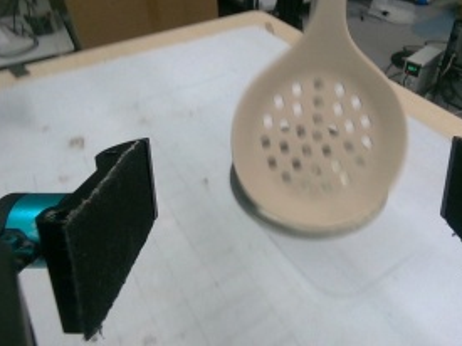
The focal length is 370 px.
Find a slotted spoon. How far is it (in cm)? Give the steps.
Pixel: (318, 135)
Edge pixels: (275, 64), (405, 128)
Apparent span = sqrt((405 - 275)^2 + (128 - 64)^2) = 145 px
True span ≈ 10.7 cm
Distance = focal length * true span / apparent span = 370 * 10.7 / 145 = 27.3 cm
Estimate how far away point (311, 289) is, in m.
0.259
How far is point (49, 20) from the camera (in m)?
1.952
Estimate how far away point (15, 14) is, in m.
2.025
